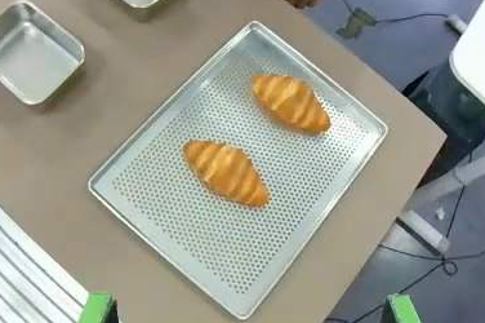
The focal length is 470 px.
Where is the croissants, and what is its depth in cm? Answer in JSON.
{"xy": [223, 173], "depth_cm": 66.8}
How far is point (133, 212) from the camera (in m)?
0.68
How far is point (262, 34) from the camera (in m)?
0.80
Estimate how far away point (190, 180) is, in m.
0.70
